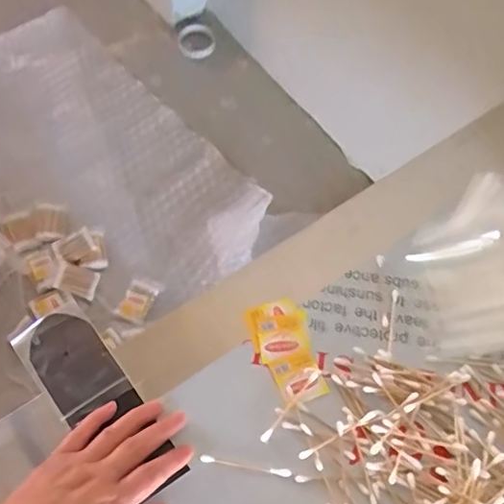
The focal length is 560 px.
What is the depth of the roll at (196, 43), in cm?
123.9
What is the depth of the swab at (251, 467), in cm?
44.3
